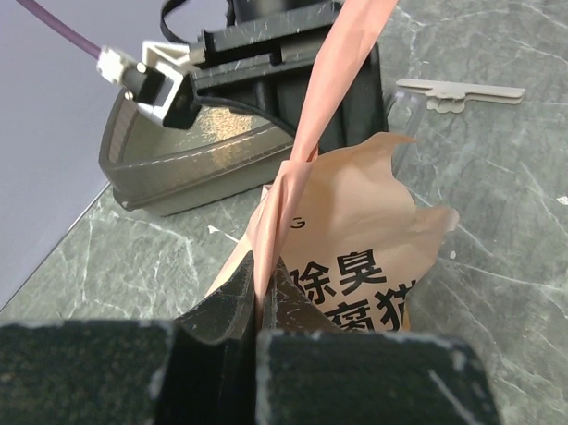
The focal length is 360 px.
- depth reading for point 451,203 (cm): 36.4
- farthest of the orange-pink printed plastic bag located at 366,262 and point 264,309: orange-pink printed plastic bag located at 366,262
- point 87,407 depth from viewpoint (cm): 2.9
